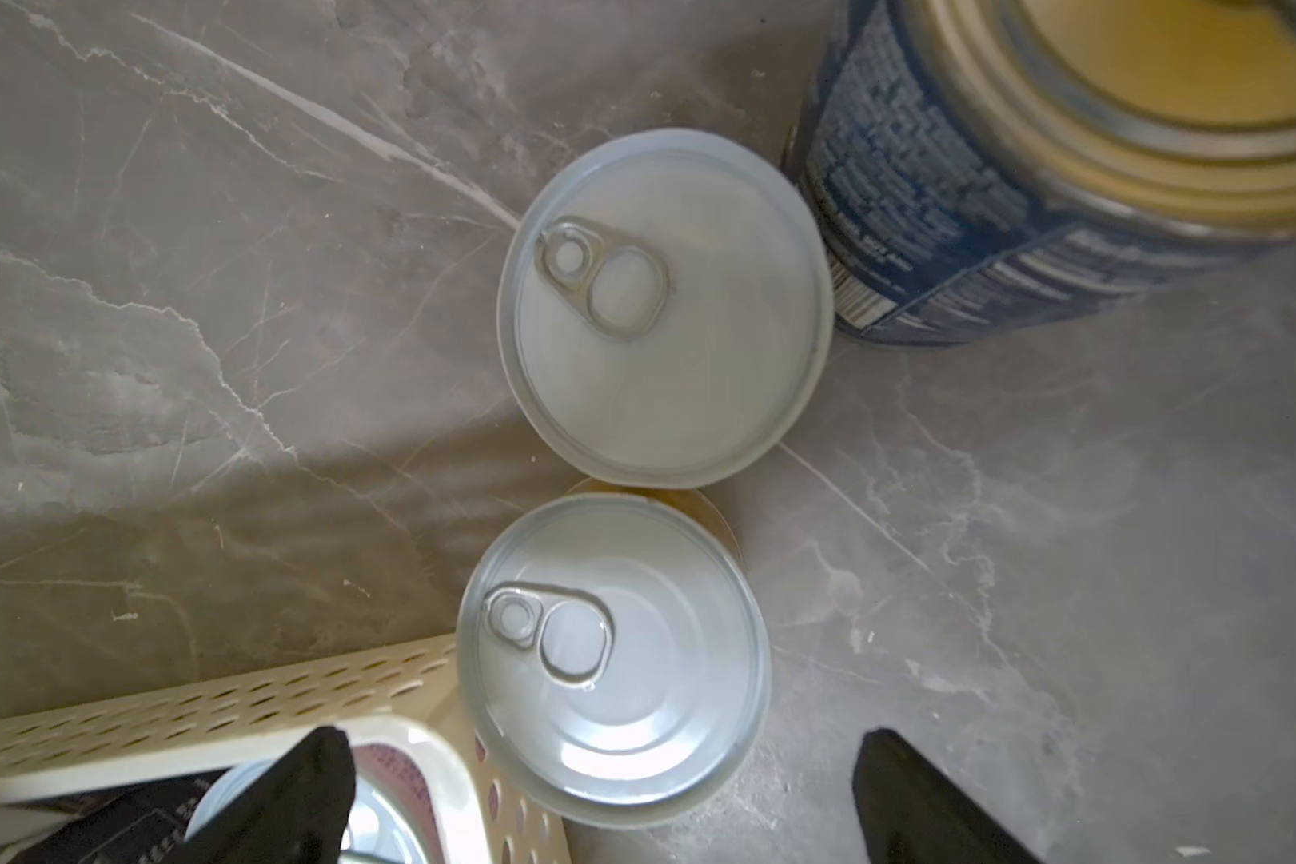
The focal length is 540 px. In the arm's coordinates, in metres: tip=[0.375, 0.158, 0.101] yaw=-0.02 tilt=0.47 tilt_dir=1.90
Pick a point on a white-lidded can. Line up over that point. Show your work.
White-lidded can: pixel (612, 638)
Going straight down, the gripper lands at: (619, 669)
Error right in the picture ≈ -0.002 m
Error up in the picture ≈ 0.007 m
Picture right, in the arm's axes = (cos(yaw), sin(yaw)) = (cos(-0.02), sin(-0.02)) = (1.000, -0.020)
Picture up, in the arm's axes = (-sin(yaw), cos(yaw)) = (0.020, 1.000)
Move = error right · picture right + error up · picture up = -0.002 · (1.000, -0.020) + 0.007 · (0.020, 1.000) = (-0.002, 0.007) m
Goal = tip + move = (0.375, 0.158) + (-0.002, 0.007) = (0.373, 0.165) m
Distance to move = √((-0.002)² + 0.007²) = 0.007 m
Lined up already (within 0.02 m)? 0.007 < 0.02, so yes
